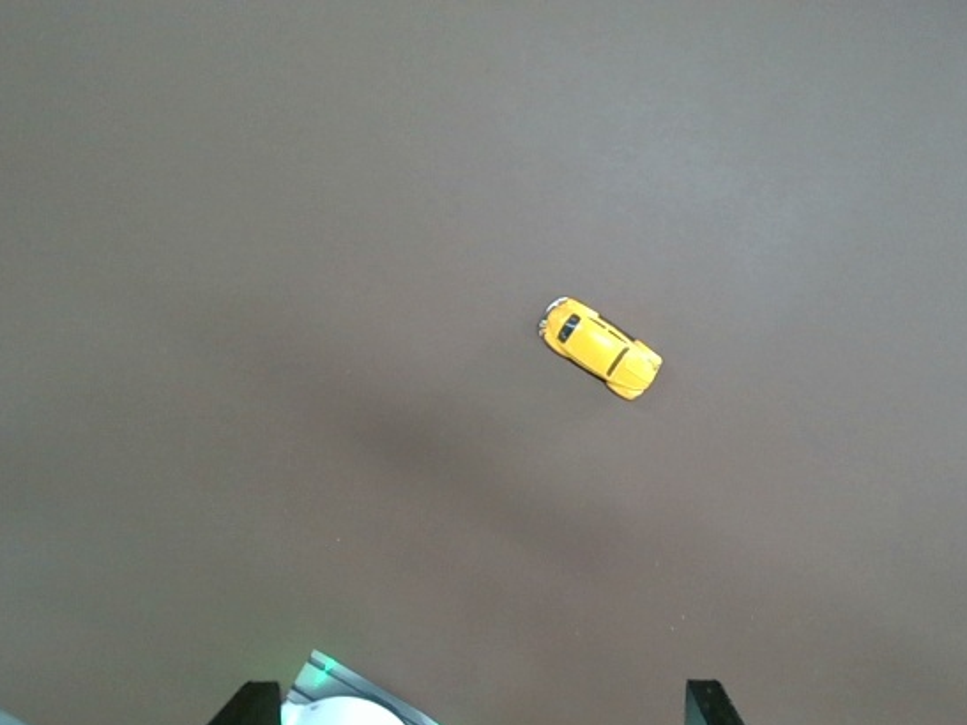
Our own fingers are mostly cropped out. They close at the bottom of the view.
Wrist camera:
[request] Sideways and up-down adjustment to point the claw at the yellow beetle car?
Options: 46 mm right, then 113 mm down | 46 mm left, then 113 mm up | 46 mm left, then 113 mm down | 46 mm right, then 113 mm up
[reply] 46 mm right, then 113 mm up
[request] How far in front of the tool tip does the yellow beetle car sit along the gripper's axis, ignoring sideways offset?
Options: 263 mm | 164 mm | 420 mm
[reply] 420 mm
